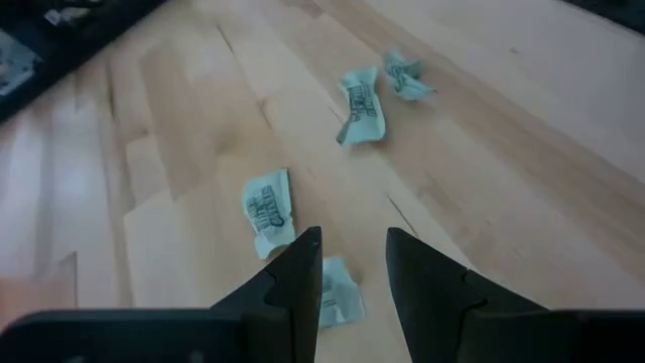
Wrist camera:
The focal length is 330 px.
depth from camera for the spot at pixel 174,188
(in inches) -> 9.4 in.
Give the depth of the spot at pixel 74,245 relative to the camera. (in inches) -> 9.8 in.
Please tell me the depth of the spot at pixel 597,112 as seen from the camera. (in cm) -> 15.4 cm.
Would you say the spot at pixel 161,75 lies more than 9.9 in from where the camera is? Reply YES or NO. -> YES.
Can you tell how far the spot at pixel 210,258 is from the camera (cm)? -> 19.7 cm.
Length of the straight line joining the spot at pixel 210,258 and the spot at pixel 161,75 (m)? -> 0.216 m.
